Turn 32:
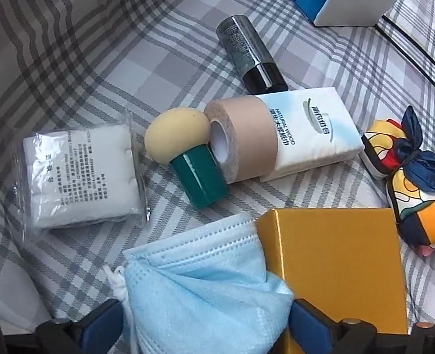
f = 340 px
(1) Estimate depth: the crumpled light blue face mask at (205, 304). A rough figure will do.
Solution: 130 mm
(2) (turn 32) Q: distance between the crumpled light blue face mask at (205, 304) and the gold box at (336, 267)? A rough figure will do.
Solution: 74 mm
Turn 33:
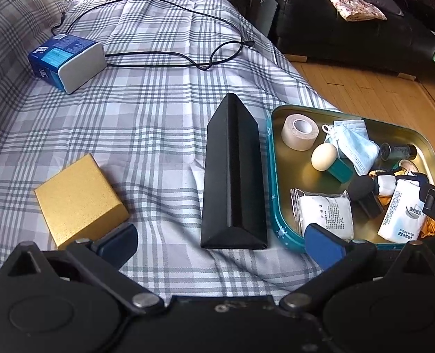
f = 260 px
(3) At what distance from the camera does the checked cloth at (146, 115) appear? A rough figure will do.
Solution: 347 mm
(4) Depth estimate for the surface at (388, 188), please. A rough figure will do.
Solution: 267 mm
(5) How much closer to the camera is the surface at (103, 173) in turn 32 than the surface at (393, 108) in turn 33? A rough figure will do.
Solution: 828 mm
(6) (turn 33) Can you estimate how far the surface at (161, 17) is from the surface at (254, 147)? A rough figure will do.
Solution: 458 mm
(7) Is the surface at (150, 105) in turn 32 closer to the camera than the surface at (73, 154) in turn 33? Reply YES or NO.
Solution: YES
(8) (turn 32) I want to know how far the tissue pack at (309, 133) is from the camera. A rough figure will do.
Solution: 197 mm
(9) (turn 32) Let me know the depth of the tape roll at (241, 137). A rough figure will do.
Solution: 166 mm
